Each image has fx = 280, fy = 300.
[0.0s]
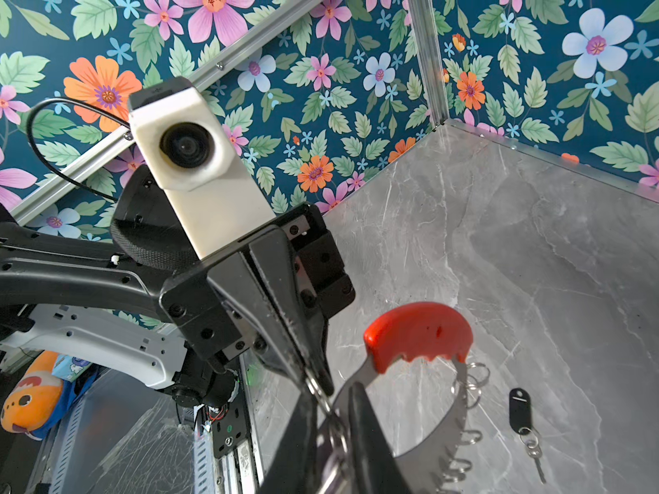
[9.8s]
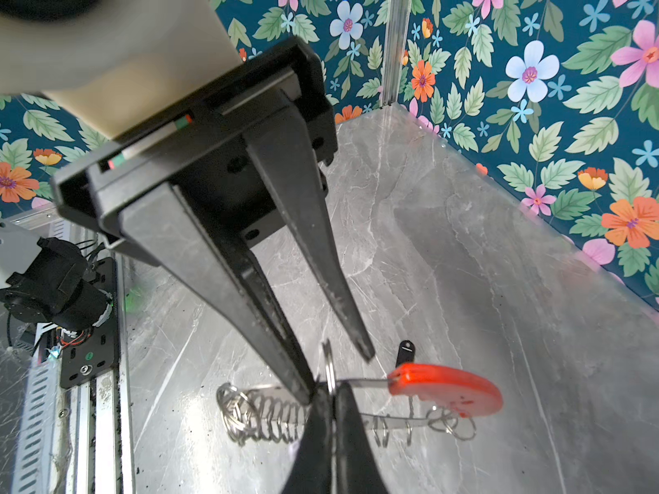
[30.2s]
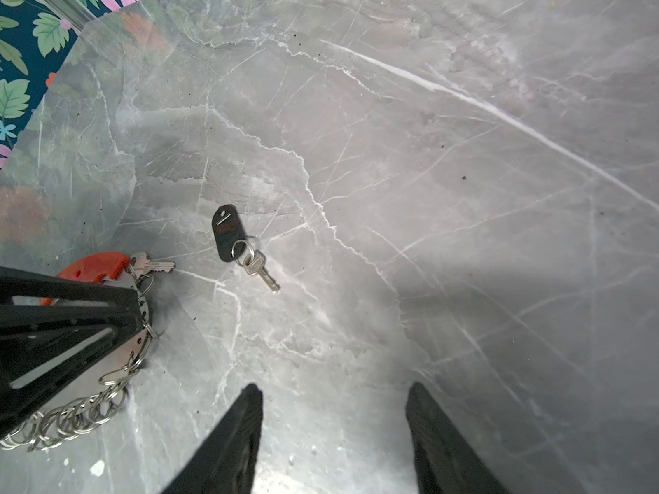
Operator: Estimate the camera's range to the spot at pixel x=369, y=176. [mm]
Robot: 176 mm
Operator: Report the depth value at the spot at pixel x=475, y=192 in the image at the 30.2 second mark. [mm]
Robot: 148 mm
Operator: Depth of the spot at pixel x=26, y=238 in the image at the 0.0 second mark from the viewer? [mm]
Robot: 264 mm
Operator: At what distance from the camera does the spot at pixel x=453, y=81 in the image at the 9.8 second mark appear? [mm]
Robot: 597 mm
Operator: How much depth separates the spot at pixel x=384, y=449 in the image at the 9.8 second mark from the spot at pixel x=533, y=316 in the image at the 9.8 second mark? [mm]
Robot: 77 mm
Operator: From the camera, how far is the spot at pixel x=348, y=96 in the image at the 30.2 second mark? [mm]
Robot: 204 mm
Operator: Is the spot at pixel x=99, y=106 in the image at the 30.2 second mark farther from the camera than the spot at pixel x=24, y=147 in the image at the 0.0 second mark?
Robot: No
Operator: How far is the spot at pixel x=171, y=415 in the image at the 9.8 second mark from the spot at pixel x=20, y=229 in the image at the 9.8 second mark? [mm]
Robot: 276 mm
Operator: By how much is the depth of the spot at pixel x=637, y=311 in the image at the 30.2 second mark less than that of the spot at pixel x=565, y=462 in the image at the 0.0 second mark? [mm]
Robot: 194 mm
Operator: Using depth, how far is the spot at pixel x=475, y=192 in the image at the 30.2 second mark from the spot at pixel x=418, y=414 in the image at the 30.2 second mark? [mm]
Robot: 112 mm
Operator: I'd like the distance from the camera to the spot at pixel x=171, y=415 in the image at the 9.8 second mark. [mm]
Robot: 369 mm
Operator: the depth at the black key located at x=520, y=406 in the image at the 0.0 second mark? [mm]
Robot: 344 mm
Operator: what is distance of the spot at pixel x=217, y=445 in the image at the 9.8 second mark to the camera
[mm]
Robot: 349 mm
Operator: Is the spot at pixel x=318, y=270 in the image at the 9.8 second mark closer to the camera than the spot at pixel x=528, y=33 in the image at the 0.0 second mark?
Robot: Yes
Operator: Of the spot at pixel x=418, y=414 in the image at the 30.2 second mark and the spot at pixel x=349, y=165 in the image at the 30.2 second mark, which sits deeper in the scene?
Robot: The spot at pixel x=349, y=165 in the image at the 30.2 second mark
